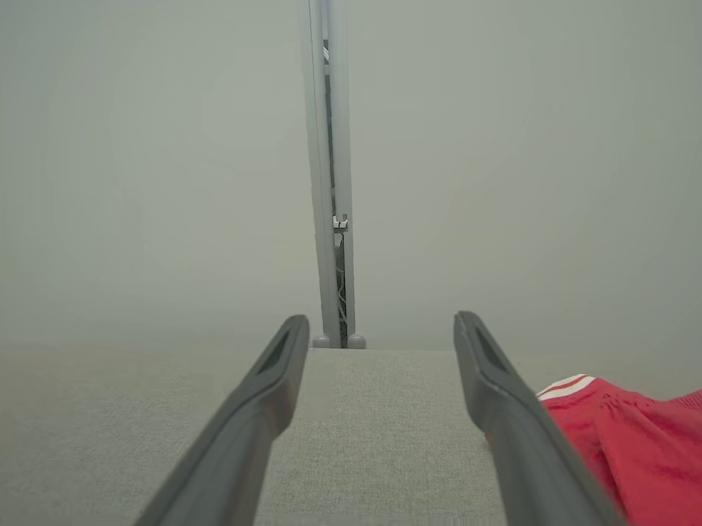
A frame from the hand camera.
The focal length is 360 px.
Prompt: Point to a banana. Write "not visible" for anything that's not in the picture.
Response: not visible

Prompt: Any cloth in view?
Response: Yep.

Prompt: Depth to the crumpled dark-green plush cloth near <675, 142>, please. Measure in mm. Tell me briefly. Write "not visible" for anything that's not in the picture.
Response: not visible

